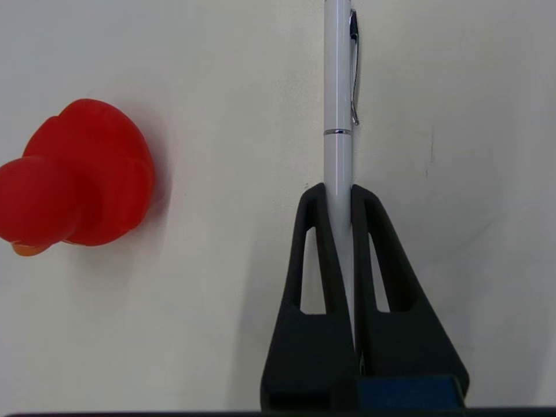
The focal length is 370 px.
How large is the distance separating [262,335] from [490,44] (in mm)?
133

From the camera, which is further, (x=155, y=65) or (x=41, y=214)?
(x=155, y=65)

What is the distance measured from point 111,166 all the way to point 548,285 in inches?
6.12

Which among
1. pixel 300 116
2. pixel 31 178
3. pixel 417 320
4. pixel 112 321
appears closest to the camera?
pixel 417 320

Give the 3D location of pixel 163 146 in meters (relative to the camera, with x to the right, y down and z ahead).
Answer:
(-0.043, -0.024, 0.148)

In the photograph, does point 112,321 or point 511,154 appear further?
point 112,321

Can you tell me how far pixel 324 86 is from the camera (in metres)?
0.13

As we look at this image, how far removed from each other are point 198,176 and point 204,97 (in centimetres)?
3.0

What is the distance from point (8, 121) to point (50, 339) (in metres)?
0.09

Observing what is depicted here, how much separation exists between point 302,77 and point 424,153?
0.170 ft

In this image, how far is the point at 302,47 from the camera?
0.13m

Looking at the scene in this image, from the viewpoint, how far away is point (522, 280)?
123 millimetres

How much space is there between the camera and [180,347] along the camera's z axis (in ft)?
0.50

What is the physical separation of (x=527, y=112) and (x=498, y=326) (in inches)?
2.99

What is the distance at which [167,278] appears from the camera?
0.15m

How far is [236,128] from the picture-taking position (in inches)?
5.58

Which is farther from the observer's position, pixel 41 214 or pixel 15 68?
pixel 15 68

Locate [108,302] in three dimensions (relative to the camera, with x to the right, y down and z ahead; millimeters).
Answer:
(-68, 38, 158)

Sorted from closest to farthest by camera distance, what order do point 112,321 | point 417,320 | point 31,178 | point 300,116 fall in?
1. point 417,320
2. point 31,178
3. point 300,116
4. point 112,321

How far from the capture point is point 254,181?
0.464ft

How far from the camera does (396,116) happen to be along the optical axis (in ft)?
0.42

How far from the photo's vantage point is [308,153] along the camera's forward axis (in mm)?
136

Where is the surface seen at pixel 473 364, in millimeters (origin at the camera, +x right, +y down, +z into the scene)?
(71, 57, 128)
